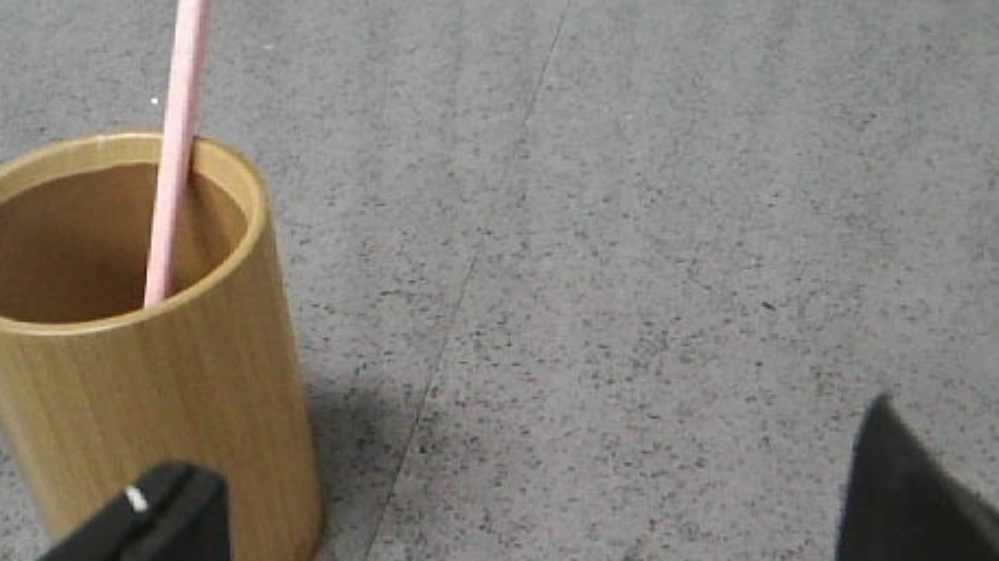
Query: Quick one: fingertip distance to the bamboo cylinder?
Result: That's about 17.0 centimeters.
